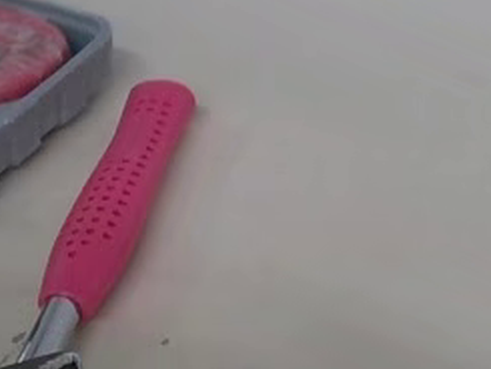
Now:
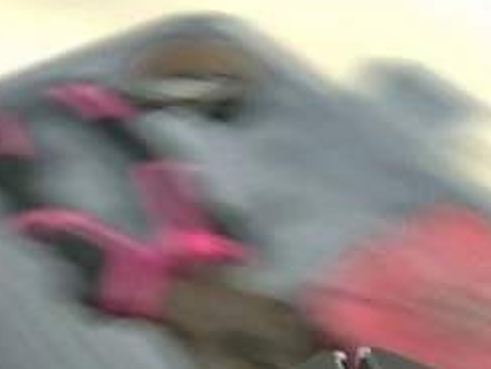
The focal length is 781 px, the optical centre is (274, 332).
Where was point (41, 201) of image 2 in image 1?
out of view
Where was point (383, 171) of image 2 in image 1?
out of view
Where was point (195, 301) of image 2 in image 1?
out of view
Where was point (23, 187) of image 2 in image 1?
out of view
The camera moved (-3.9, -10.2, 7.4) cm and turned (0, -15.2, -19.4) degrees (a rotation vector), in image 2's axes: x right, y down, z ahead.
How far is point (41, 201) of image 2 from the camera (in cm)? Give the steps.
Match in image 1: out of view, so can't triangulate
Estimated depth ~ 22.0 cm
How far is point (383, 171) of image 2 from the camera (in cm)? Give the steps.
Match in image 1: out of view, so can't triangulate
Estimated depth ~ 24.3 cm
